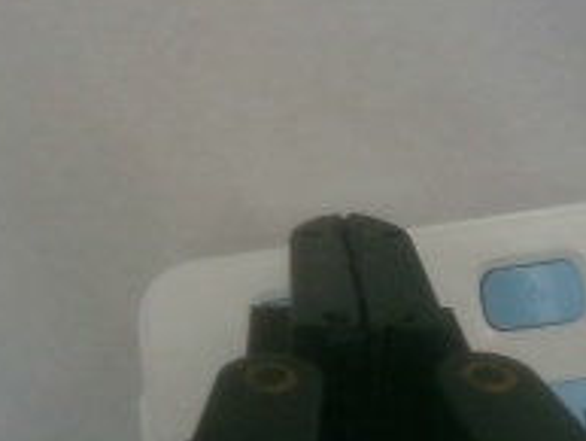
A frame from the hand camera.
- Let me know how far beyond the spot at pixel (x=463, y=348) the spot at pixel (x=490, y=71) sits along the viewing direction. Report lengths in centimetres.
- 7.6cm
- What's the camera's distance to the spot at pixel (x=289, y=135)? Report lengths in centimetres.
- 15.8cm
- Identify whichever of the spot at pixel (x=256, y=226) and the spot at pixel (x=156, y=363) lies farther from the camera.
- the spot at pixel (x=256, y=226)
- How far apart, point to point, are the spot at pixel (x=135, y=68) and the spot at pixel (x=463, y=348)? Report lengths in centimetres.
- 11.6cm
